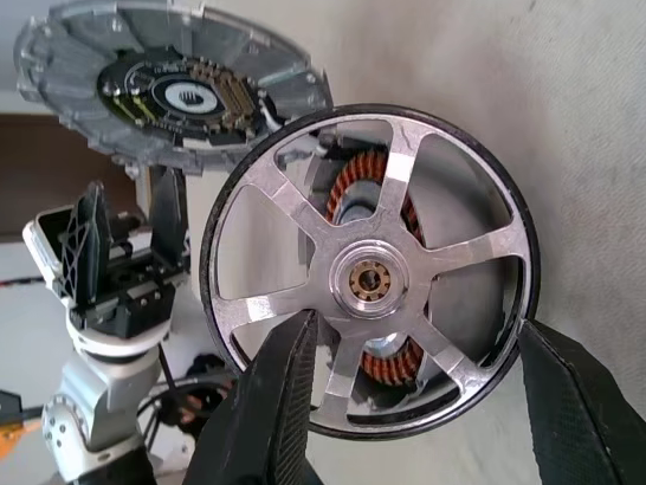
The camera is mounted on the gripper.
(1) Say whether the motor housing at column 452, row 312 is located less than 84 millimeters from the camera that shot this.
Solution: no
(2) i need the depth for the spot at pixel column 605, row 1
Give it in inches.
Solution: The camera sees the spot at pixel column 605, row 1 at a depth of 4.0 inches.
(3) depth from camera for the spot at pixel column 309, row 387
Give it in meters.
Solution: The spot at pixel column 309, row 387 appears at a camera distance of 0.088 meters.
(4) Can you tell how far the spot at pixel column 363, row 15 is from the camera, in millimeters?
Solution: Measured from the camera, the spot at pixel column 363, row 15 is 172 millimeters away.
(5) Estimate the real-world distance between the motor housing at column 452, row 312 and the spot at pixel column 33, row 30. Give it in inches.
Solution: Measured point to point, the motor housing at column 452, row 312 and the spot at pixel column 33, row 30 are 4.8 inches apart.
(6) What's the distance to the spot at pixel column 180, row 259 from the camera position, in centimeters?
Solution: Seen from the camera, the spot at pixel column 180, row 259 lies at a depth of 31.2 centimeters.
